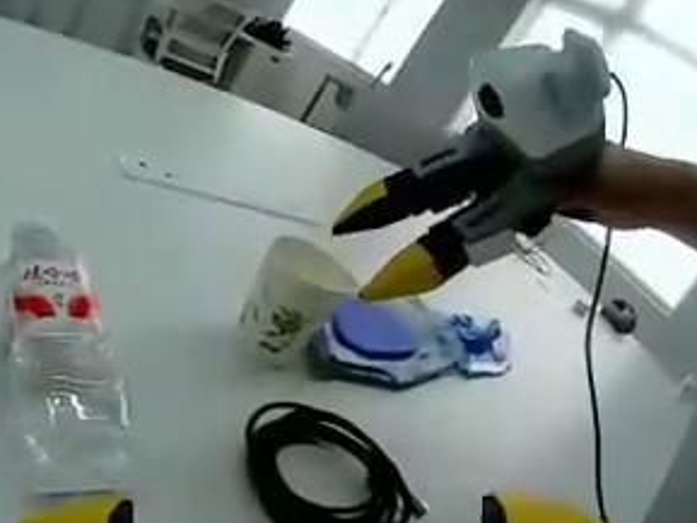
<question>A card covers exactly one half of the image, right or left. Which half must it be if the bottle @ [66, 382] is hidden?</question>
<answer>left</answer>
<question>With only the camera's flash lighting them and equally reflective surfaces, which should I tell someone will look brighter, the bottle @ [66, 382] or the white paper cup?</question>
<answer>the bottle</answer>
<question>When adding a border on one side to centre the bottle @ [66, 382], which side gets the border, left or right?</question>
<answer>left</answer>
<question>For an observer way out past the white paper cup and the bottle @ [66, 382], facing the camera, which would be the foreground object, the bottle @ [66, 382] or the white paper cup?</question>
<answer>the white paper cup</answer>
